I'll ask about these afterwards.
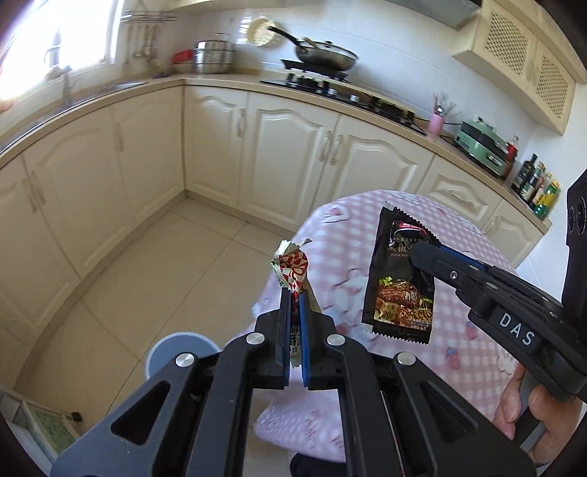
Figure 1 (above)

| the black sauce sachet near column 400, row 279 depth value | 0.14 meters |
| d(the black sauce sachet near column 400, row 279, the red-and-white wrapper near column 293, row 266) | 0.07 meters |
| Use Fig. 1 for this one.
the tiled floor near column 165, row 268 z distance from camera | 1.00 meters |
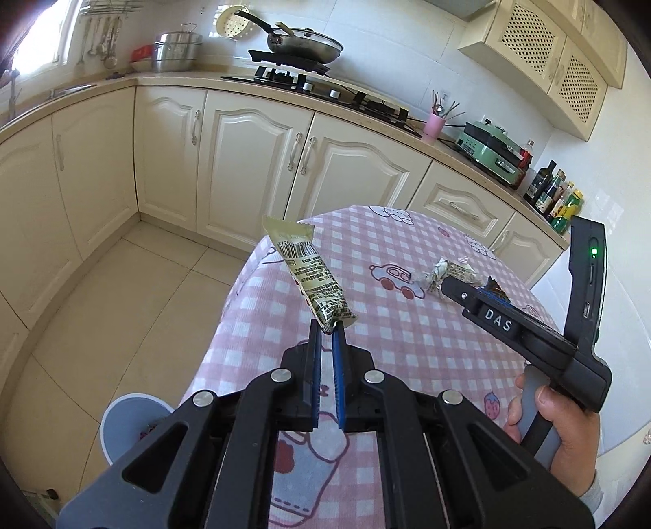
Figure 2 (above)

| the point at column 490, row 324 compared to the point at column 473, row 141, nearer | The point at column 490, row 324 |
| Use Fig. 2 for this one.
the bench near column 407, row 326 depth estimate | 0.23 meters |
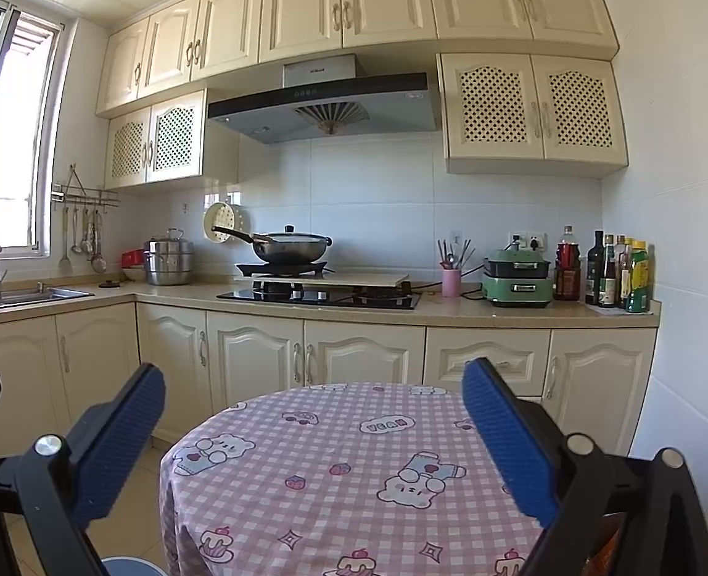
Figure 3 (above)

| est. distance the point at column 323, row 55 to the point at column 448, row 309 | 1.11 meters |
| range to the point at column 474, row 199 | 1.65 meters |
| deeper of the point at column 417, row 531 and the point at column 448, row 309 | The point at column 448, row 309 |
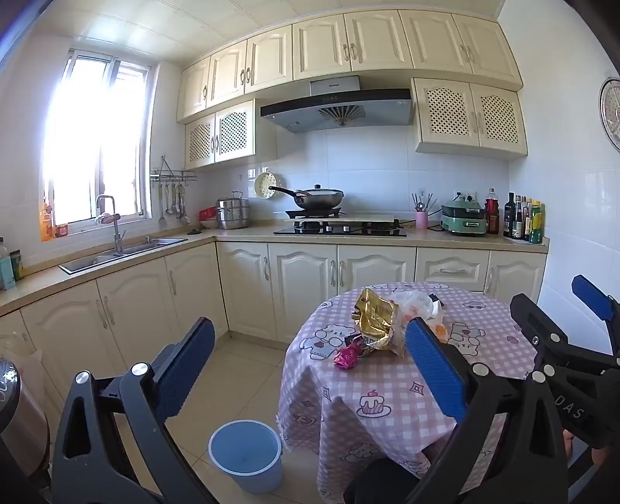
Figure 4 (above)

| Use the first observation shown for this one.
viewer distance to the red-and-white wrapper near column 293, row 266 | 0.13 meters |
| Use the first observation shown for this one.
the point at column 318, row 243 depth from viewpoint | 0.29 meters |
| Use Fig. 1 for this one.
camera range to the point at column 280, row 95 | 0.80 meters |
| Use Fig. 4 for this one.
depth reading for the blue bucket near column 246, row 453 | 0.68 meters |
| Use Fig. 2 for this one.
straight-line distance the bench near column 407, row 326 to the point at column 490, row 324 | 0.10 meters |
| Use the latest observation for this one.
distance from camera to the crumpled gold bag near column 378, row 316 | 0.41 meters |
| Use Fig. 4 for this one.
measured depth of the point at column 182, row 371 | 0.08 meters |
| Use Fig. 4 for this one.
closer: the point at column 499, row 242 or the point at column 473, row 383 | The point at column 473, row 383 |
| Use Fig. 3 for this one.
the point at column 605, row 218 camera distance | 1.46 meters |
